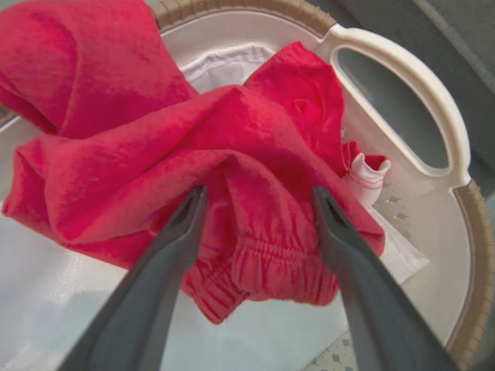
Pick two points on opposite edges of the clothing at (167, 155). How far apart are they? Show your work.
True size ≈ 17.1 cm
Edges: (4, 203), (343, 104)
Apparent size = √((343 − 4)² + (203 − 104)²) = 353 px
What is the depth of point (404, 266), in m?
0.181
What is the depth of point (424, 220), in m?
0.167
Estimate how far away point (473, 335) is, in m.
0.125
